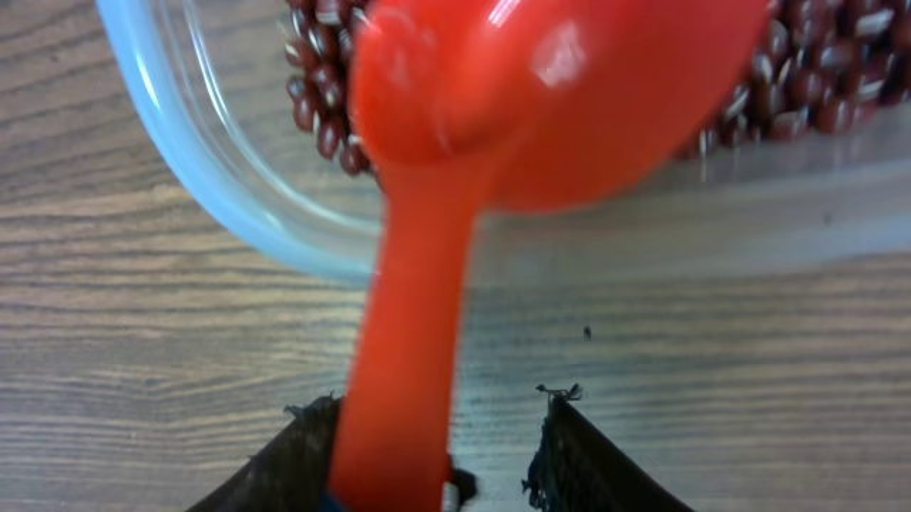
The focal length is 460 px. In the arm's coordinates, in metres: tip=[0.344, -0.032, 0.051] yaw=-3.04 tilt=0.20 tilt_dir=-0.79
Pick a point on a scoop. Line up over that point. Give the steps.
Scoop: pixel (527, 98)
Where the gripper would land: (475, 312)
Offset right in the picture ≈ 0.013 m
Offset up in the picture ≈ 0.064 m
Picture right, in the arm's axes = (cos(yaw), sin(yaw)) = (cos(-3.04), sin(-3.04)) = (-0.995, -0.101)
Picture up, in the arm's axes = (-sin(yaw), cos(yaw)) = (0.101, -0.995)
Move = offset right × picture right + offset up × picture up = 0.013 × (-0.995, -0.101) + 0.064 × (0.101, -0.995) = (-0.006, -0.065) m
Goal = tip + move = (0.344, -0.032) + (-0.006, -0.065) = (0.338, -0.097) m
Distance to move = √((-0.006)² + (-0.065)²) = 0.065 m
Already lined up (within 0.02 m)? 0.065 ≥ 0.02, so no
